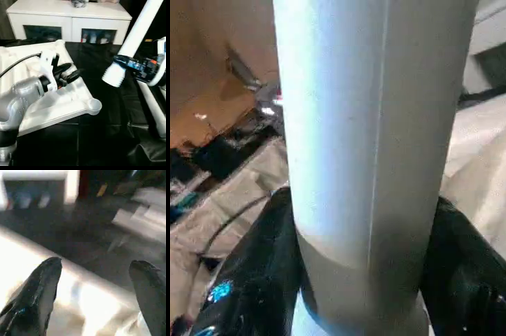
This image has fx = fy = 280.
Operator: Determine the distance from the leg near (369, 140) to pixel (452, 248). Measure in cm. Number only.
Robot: 3
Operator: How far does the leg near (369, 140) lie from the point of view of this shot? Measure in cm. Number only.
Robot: 5
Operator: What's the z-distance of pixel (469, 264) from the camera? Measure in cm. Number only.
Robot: 6
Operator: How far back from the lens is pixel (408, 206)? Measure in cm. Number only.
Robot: 6
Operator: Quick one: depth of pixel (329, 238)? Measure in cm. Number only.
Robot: 6
